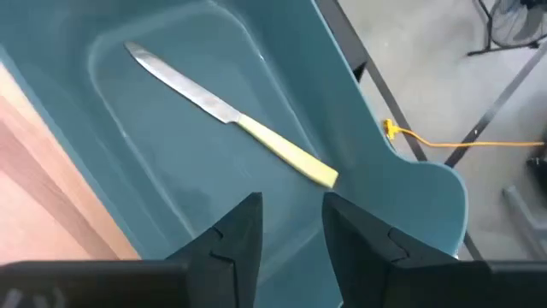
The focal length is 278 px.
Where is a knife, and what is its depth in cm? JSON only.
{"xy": [231, 114], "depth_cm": 24.8}
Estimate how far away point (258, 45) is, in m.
0.265
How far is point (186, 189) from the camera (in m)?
0.228
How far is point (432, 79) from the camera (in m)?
1.783
